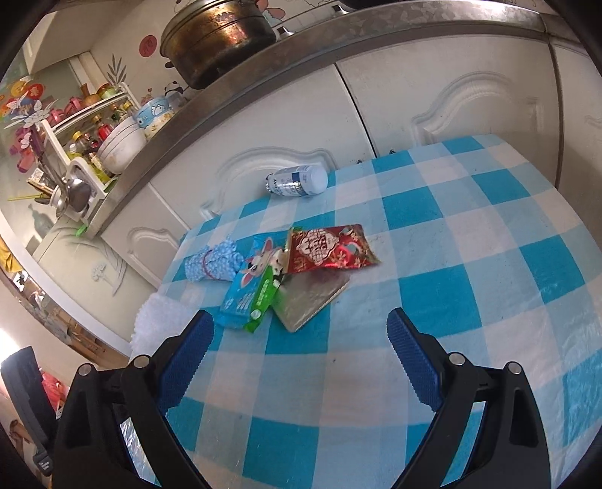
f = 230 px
After exchanging the positions of the white bottle near (308, 179) and the red snack packet near (337, 246), would the camera see the red snack packet near (337, 246) as the more distant of the two?
Yes.
Is it correct to say that the red snack packet near (337, 246) sits nearer to the camera than the white bottle near (308, 179)?
Yes.
